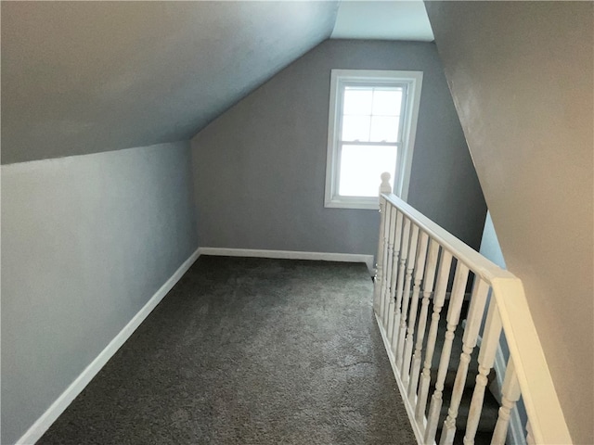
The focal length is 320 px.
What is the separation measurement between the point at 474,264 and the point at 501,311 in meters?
0.18

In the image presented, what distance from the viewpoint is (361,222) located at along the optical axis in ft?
11.3

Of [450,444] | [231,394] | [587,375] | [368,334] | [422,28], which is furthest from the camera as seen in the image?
[422,28]

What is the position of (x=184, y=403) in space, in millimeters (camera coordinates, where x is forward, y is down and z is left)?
(1591, 895, 556)

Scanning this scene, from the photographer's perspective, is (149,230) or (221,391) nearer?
(221,391)

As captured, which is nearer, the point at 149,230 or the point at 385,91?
the point at 149,230

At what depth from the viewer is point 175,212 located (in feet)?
9.65

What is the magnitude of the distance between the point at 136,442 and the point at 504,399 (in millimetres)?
1438

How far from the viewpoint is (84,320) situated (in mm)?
1709

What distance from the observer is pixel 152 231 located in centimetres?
248

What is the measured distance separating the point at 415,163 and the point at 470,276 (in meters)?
1.36

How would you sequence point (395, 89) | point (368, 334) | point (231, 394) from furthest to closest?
point (395, 89)
point (368, 334)
point (231, 394)

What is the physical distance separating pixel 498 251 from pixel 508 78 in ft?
8.01

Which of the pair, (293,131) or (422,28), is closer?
(422,28)

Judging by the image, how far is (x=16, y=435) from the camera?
131 cm

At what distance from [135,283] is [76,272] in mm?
590

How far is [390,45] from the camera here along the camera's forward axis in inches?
117

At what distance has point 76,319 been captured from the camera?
5.40ft

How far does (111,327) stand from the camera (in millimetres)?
1947

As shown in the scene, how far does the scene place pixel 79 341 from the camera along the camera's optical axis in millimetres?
1666

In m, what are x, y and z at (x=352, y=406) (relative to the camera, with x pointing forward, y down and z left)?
(1.59, 0.91, -0.27)

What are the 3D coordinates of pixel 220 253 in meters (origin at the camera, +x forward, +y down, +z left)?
(3.57, 0.34, 0.85)

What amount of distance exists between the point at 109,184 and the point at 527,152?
79.8 inches
